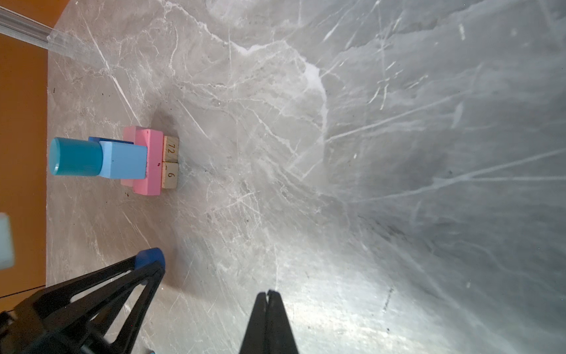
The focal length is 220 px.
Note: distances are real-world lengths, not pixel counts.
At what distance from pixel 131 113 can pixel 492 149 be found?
35.6 centimetres

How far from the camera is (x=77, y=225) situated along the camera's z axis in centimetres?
39.1

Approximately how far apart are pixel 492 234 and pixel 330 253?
0.250ft

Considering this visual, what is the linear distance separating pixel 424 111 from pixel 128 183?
26.2 cm

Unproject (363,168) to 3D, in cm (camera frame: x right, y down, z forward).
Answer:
(4.6, -0.5, 13.3)

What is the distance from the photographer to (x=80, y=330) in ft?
0.45

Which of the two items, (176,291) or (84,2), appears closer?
(176,291)

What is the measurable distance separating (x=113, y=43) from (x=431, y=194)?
0.44 m

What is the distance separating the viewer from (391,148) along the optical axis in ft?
0.41

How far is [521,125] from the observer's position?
0.331ft

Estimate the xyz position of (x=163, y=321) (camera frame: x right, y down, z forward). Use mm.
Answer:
(-133, 150, 238)

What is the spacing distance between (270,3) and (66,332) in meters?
0.26

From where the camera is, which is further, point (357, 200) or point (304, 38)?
point (304, 38)

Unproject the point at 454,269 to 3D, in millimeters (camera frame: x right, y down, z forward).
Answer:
(81, 41, 111)

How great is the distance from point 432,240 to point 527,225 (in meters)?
0.03

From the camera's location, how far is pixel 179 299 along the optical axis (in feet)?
0.73

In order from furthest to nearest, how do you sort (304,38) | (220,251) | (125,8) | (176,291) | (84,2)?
1. (84,2)
2. (125,8)
3. (176,291)
4. (220,251)
5. (304,38)

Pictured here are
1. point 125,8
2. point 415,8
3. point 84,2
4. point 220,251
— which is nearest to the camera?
point 415,8

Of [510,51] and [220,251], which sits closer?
[510,51]

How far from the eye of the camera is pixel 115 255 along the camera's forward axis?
0.996 feet

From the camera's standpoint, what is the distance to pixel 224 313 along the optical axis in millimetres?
189

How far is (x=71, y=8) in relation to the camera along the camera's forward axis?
44.2 cm

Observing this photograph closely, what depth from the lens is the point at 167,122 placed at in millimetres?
240
